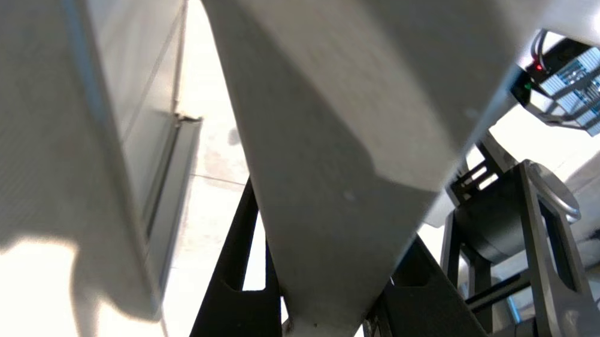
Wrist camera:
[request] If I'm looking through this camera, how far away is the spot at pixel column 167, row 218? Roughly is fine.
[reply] approx. 84 centimetres
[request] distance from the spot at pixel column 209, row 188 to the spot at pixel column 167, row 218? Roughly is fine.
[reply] approx. 48 centimetres
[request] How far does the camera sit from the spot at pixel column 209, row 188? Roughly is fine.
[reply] approx. 132 centimetres
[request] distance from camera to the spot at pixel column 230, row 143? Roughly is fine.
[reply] approx. 117 centimetres
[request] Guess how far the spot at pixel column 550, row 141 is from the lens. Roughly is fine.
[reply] approx. 122 centimetres
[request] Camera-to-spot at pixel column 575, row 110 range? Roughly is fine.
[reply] approx. 78 centimetres
